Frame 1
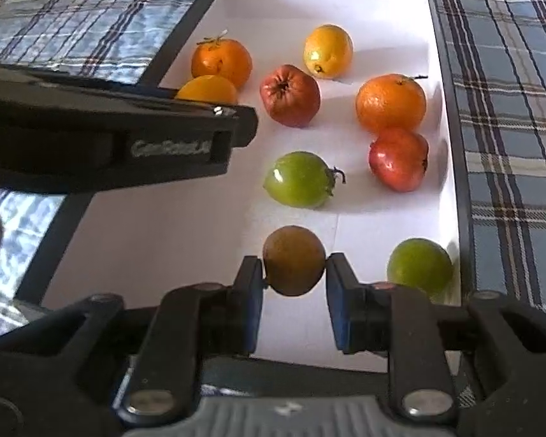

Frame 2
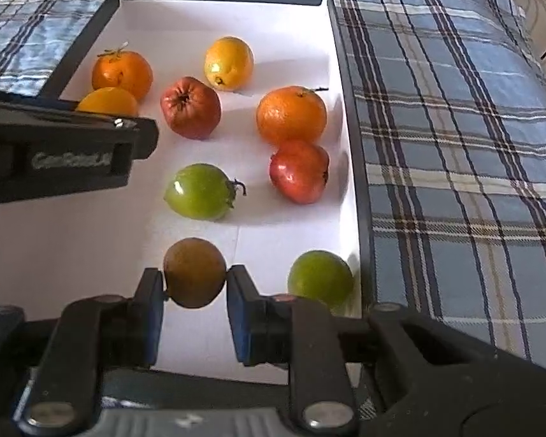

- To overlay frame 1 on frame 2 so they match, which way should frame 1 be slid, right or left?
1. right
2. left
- 2. left
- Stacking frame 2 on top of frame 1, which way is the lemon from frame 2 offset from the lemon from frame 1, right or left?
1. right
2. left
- 2. left
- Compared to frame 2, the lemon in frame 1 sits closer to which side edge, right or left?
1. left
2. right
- 2. right
